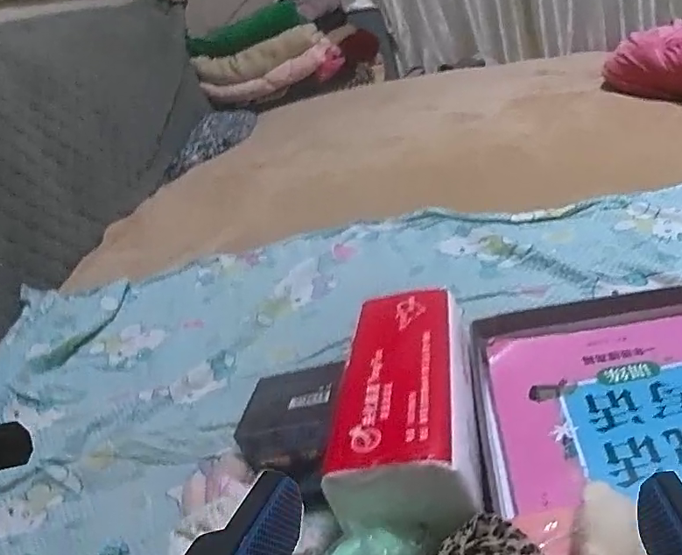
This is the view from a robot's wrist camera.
- Which one is deeper in the image, the spot at (207, 423) or the spot at (151, 366)?
- the spot at (151, 366)
- For the spot at (540, 82) and the spot at (678, 387), whose distance to the camera is larger?
- the spot at (540, 82)
- How far away from the viewer does the spot at (300, 176) sit? Roughly is fine.
- about 1037mm
- What's the range from the camera to the spot at (567, 402)? Roughly is fine.
- about 354mm
- Between the spot at (678, 387) and the spot at (300, 176), what's the distance? Roughly is fine.
- about 822mm
- Work out how far the spot at (398, 11) is from the camera's viewpoint. Roughly is fine.
- about 2627mm
